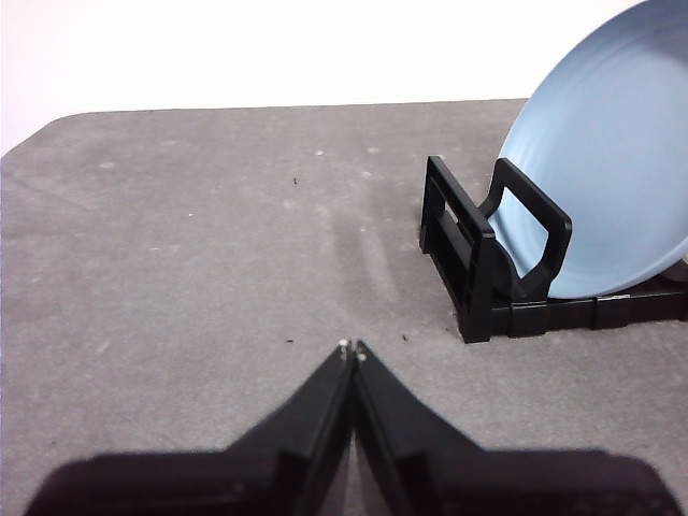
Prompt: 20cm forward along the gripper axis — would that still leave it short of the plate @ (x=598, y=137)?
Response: Yes

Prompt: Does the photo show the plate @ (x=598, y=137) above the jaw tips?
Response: Yes

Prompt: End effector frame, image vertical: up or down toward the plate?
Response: Up

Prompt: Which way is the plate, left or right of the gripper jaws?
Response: Right

